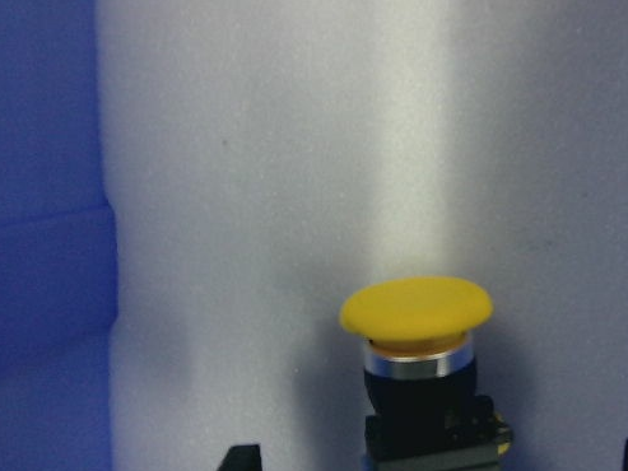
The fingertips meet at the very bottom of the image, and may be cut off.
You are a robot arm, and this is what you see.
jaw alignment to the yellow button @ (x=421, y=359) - Left: 0.2 in and up: 1.3 in.
